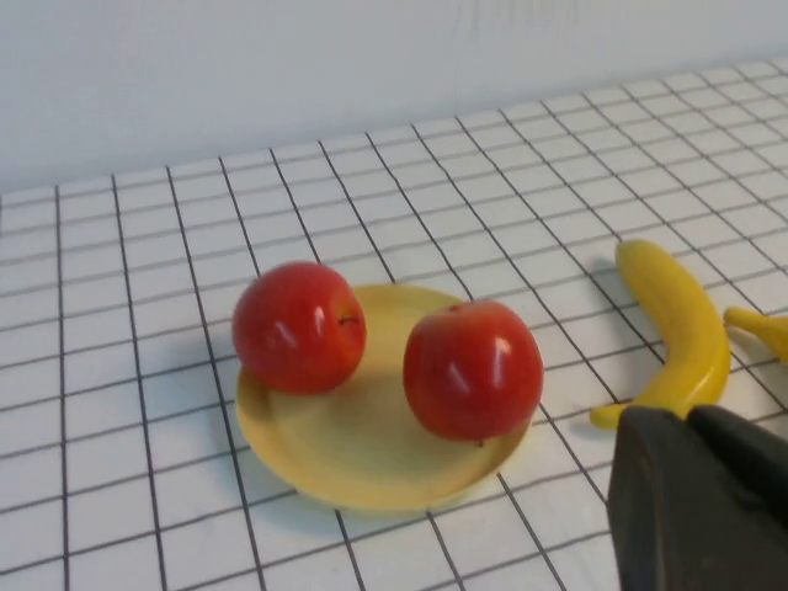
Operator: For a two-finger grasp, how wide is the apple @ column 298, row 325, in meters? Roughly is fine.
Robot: 0.08 meters
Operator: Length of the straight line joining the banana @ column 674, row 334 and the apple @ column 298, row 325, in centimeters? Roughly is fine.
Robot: 23 centimeters
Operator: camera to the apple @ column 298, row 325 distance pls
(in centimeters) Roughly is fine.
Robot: 42 centimeters
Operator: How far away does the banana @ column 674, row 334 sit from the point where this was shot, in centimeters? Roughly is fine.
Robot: 47 centimeters
